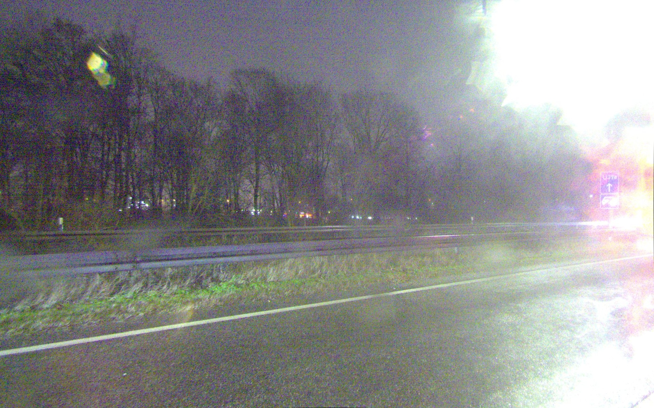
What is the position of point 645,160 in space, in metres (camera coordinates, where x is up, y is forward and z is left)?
(1.22, 9.23, -8.70)

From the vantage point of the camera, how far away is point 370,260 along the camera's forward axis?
297 inches

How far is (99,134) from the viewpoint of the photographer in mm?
24808

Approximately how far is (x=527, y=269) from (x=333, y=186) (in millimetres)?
30769

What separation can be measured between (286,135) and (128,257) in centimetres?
1944

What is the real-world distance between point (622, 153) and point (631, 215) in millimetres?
6124

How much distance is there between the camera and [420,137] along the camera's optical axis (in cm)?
3989

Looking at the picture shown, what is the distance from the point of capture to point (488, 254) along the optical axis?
31.5 feet

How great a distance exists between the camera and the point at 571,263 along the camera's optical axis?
8.91m

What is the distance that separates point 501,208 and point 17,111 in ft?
143

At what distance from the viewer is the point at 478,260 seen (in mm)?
9008

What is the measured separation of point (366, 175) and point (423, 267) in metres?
16.2

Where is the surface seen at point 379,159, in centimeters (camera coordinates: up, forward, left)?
(304, 2265, -339)

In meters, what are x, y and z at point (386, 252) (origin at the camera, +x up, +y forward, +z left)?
(-1.09, 8.23, -1.40)

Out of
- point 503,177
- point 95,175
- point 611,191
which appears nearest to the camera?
point 611,191

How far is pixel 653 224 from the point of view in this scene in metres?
9.06

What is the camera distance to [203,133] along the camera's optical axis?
72.6ft

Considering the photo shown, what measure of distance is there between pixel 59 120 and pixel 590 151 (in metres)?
30.0

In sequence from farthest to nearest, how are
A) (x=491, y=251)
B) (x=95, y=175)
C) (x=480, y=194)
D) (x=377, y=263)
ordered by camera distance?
(x=480, y=194) → (x=95, y=175) → (x=491, y=251) → (x=377, y=263)

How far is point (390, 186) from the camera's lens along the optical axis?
25865 mm

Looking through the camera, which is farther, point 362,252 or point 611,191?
point 611,191

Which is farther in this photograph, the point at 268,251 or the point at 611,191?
the point at 611,191

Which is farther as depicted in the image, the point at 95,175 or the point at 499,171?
the point at 499,171
